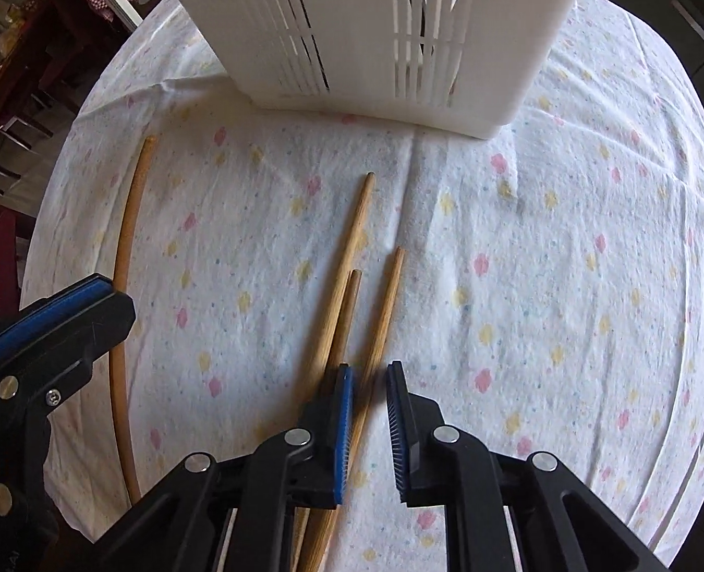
What distance separates the spot at pixel (x=313, y=143) from the camera? Reply in plain English.
Approximately 6 in.
What distance separates the basket at (x=367, y=32) from the camera? Reply in plain English.
Approximately 3 in.
What distance separates the spot at pixel (x=432, y=257) from the camera? Reply in plain English.
Approximately 5 in.
What distance separates the spot at pixel (x=250, y=415) from the camera? Reply in plain English.
Approximately 5 in.
